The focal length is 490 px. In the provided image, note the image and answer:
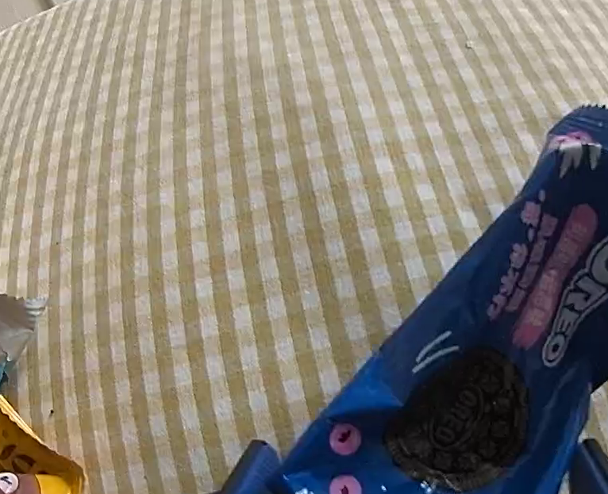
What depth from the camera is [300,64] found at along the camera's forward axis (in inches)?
7.11

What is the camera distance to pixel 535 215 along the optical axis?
0.096m

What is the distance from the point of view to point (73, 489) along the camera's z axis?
0.111m

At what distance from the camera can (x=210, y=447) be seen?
0.406 ft

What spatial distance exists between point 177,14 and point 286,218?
132mm

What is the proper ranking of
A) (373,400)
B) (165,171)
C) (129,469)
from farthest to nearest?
1. (165,171)
2. (129,469)
3. (373,400)

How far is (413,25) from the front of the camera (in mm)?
186

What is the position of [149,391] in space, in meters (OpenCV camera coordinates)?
(-0.047, 0.039, 0.133)

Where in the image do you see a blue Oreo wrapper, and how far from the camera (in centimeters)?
(494, 370), 10.2 centimeters

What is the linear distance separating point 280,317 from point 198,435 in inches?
1.59

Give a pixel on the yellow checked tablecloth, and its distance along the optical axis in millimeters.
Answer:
[270, 140], 166 millimeters

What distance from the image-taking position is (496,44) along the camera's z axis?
0.177 metres

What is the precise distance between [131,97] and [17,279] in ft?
0.271

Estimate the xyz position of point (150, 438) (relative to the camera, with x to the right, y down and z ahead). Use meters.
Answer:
(-0.046, 0.052, 0.127)

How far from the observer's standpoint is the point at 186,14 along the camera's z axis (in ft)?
0.687

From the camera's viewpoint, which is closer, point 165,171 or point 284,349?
point 284,349

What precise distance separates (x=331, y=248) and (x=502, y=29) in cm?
12.4

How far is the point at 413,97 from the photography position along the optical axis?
0.548 feet
